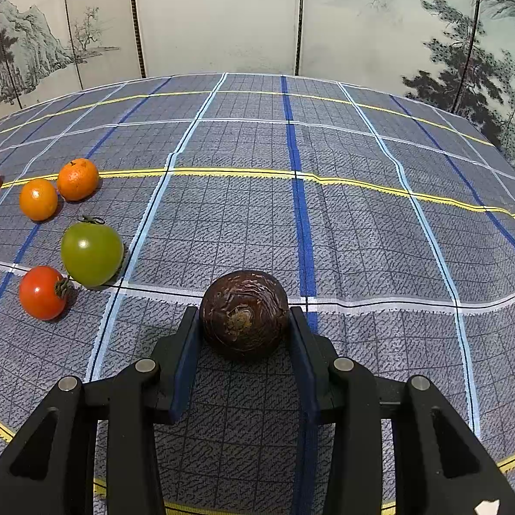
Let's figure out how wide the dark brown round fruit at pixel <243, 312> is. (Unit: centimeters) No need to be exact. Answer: Roughly 4 centimeters.
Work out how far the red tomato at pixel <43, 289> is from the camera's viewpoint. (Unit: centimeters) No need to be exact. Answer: Roughly 11 centimeters.
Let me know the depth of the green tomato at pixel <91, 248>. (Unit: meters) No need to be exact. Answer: Roughly 0.12 meters.
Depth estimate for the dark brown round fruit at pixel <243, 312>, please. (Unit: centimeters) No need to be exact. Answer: Roughly 10 centimeters.
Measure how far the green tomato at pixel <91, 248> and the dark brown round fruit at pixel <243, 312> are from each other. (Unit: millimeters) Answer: Roughly 83 millimeters.
